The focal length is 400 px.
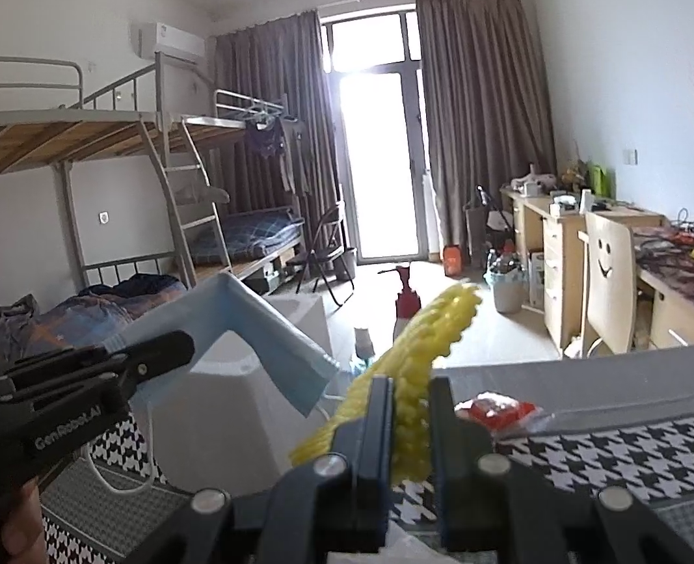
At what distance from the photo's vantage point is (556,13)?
2394mm

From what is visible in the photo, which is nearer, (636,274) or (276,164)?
(636,274)

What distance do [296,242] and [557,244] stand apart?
2.513 m

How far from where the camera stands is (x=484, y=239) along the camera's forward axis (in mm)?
3168

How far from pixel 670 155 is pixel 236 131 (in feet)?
9.284

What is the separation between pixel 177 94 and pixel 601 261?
3794mm

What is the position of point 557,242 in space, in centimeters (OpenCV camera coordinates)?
(98.4, -18.9, 168.6)

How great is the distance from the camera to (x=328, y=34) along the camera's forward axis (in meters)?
3.581

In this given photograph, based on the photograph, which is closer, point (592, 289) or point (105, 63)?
point (592, 289)

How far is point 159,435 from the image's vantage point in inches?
13.59

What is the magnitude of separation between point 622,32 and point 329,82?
284.3 centimetres

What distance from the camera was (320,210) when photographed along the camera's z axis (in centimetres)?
388.0

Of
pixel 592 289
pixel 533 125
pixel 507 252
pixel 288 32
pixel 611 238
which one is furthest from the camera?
pixel 288 32

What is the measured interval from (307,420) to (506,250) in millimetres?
2792

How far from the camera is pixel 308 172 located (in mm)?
3806

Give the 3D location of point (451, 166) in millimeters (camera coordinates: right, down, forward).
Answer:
(955, -1088, 3528)

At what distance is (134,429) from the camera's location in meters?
0.500

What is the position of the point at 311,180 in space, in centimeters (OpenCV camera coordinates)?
(-36.6, -98.8, 382.7)

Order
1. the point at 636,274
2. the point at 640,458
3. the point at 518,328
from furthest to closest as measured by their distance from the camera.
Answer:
the point at 518,328, the point at 636,274, the point at 640,458

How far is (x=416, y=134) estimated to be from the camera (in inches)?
145.04

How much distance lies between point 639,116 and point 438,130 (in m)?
2.122

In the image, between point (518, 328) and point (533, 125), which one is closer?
point (518, 328)

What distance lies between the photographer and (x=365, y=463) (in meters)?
0.076
